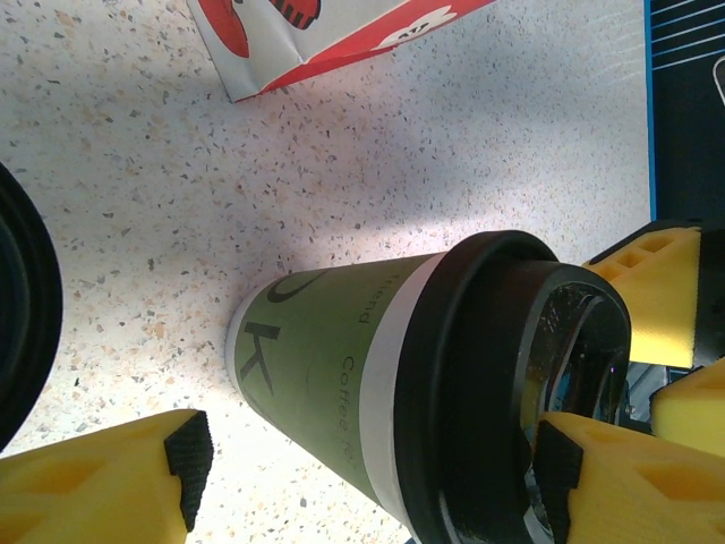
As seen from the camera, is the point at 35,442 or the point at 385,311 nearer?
the point at 385,311

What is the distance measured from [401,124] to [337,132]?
0.163 ft

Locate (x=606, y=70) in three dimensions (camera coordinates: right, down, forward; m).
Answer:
(0.265, -0.218, 0.474)

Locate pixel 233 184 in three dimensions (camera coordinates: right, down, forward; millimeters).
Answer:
(-53, -36, 182)

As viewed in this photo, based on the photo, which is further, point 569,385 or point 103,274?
point 103,274

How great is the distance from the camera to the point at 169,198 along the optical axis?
0.540ft

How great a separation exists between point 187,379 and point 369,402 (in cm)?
10.0

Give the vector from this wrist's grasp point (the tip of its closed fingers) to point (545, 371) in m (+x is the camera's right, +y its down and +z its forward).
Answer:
(0.039, -0.012, 0.005)

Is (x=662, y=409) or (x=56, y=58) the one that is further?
(x=56, y=58)

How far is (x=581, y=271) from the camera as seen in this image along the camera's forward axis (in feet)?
0.345

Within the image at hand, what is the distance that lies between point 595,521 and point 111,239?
15.7cm

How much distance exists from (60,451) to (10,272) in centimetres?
3.9

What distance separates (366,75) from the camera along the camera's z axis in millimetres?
232

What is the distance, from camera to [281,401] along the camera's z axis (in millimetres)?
138

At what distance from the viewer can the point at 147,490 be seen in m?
0.070

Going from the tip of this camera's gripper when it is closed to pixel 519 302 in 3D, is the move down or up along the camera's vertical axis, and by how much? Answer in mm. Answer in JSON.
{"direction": "up", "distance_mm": 28}

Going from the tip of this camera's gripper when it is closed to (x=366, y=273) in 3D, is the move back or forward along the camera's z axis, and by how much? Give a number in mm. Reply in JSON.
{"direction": "forward", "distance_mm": 39}

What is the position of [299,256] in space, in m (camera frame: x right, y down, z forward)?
(-0.029, -0.007, 0.206)

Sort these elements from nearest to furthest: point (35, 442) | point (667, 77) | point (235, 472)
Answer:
point (35, 442) → point (235, 472) → point (667, 77)

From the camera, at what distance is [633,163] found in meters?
0.545

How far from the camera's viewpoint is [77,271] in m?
0.145

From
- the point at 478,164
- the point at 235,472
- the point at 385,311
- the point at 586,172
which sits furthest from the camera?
the point at 586,172

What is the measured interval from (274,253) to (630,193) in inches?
20.01

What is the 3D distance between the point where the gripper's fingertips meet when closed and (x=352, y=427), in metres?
0.012

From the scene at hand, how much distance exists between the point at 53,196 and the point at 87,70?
0.044m

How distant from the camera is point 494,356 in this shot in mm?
87

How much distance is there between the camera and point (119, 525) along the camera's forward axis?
0.063 meters
